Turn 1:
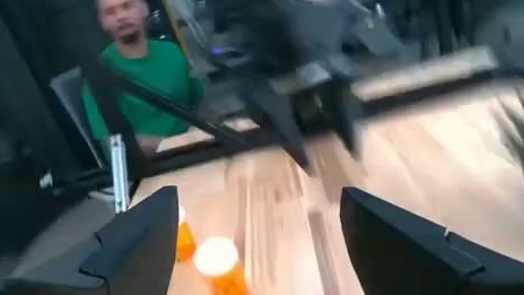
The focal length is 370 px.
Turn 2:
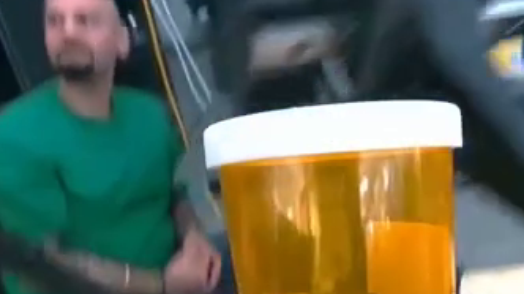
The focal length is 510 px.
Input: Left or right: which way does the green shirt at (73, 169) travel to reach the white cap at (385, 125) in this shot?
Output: right
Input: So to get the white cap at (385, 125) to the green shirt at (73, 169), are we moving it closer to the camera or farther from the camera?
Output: farther
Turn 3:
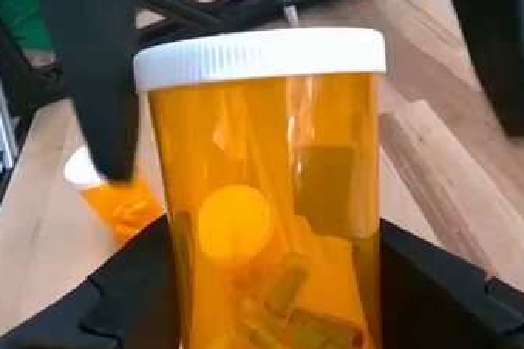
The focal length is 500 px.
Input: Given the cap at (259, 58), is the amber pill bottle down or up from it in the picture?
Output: down
